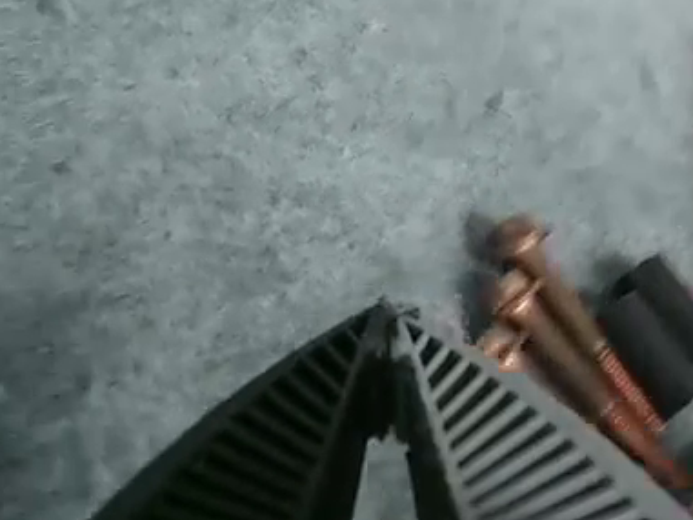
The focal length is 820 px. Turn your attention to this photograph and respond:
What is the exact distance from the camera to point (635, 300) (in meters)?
0.216

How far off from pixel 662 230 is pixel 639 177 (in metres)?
0.021

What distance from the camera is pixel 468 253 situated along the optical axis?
8.97 inches

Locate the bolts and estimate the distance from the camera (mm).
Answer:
(559, 339), 209 mm

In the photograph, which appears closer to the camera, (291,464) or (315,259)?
(291,464)

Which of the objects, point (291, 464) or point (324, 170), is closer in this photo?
point (291, 464)

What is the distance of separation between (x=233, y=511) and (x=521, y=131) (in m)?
0.196

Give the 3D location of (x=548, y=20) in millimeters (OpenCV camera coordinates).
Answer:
(76, -91, 301)

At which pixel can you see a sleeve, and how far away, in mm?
(661, 315), 219 mm

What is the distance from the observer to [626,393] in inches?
8.16

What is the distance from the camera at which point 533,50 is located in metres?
0.288

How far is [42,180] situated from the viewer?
0.205 metres

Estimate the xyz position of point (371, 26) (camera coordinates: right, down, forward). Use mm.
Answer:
(8, -78, 270)

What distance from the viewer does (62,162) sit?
21.0 centimetres

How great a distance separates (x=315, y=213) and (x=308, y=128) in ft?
0.098

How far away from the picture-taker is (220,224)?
212 millimetres

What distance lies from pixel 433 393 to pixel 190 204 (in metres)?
0.119

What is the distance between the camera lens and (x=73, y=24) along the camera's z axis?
233 mm

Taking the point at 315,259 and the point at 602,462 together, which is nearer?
the point at 602,462
